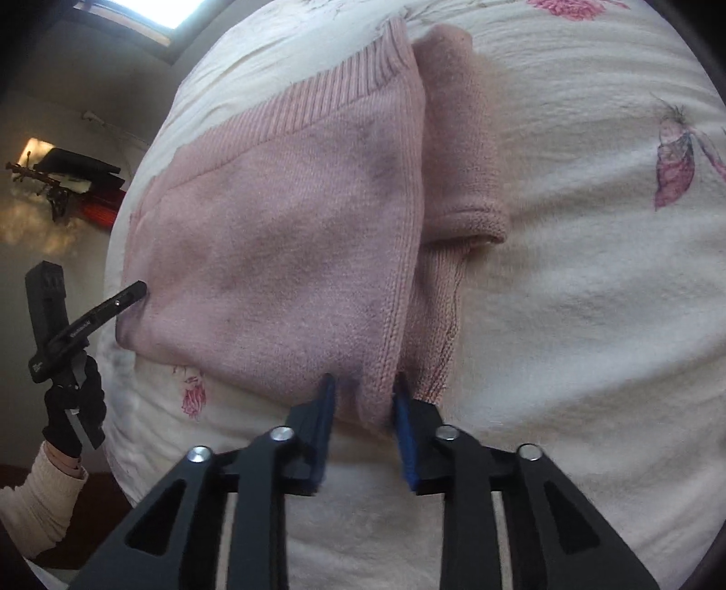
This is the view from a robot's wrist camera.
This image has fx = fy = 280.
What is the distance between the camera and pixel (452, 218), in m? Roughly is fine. ~0.12 m.
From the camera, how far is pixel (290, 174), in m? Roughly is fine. ~0.17 m.
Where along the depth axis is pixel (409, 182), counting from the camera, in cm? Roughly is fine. ~12 cm.
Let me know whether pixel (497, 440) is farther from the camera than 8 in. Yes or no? No.
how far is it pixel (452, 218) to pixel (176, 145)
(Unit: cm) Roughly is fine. ~51 cm.
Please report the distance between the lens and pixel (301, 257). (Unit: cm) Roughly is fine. ~15 cm.
